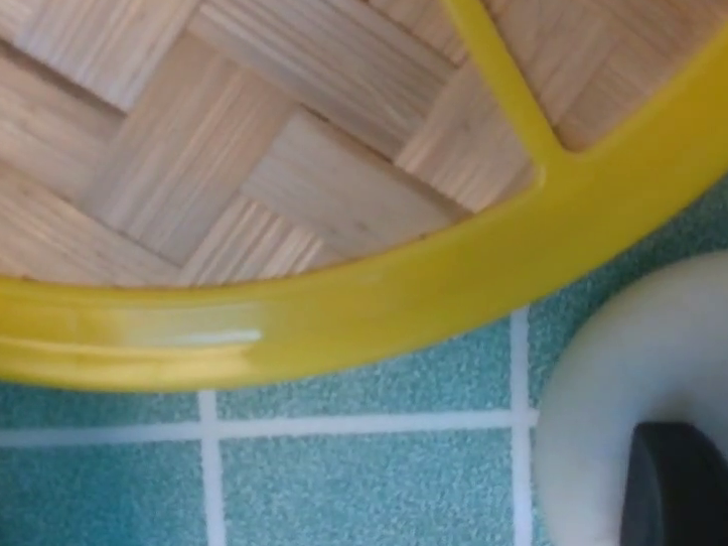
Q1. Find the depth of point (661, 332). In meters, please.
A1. The depth is 0.114 meters.

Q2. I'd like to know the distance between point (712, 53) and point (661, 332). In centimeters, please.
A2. 3.6 centimeters or so.

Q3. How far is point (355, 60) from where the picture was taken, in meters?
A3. Maybe 0.110 meters.

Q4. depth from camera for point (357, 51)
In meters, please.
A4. Roughly 0.110 meters from the viewpoint.

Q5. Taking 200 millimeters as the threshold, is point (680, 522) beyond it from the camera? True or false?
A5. false

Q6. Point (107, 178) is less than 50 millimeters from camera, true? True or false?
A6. false

